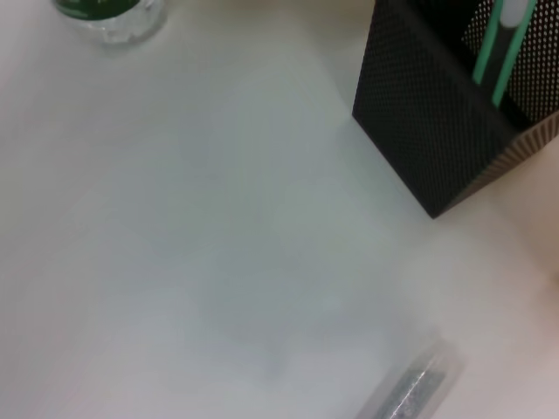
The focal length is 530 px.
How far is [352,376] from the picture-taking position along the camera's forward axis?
250 mm

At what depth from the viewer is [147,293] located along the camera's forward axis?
26.4cm

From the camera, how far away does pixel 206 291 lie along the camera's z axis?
26.3 cm

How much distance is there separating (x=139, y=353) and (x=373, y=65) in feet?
0.564

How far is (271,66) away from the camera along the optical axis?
295 millimetres

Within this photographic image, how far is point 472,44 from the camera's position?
10.84 inches

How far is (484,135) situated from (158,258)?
0.548ft

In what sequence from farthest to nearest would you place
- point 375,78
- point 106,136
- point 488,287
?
point 106,136 > point 488,287 > point 375,78

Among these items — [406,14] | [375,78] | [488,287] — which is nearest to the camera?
[406,14]

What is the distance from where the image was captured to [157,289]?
0.868ft

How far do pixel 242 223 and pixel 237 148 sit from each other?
0.041 metres

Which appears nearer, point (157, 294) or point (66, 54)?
point (157, 294)

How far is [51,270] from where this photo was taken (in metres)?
0.270

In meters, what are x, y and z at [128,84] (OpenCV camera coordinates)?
(-0.087, -0.070, 0.296)

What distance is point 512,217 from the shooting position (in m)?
0.267

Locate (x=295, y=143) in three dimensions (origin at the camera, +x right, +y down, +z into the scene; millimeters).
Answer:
(5, -36, 282)

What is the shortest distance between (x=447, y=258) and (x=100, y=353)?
0.575ft

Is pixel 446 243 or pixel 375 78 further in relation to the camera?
pixel 446 243

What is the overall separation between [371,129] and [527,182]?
0.083 meters

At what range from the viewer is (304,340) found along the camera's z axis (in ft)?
0.838

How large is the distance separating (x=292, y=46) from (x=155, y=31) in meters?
0.078

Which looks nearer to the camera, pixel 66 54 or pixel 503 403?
pixel 503 403

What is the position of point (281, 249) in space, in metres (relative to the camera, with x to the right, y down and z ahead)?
(-0.002, 0.020, 0.267)
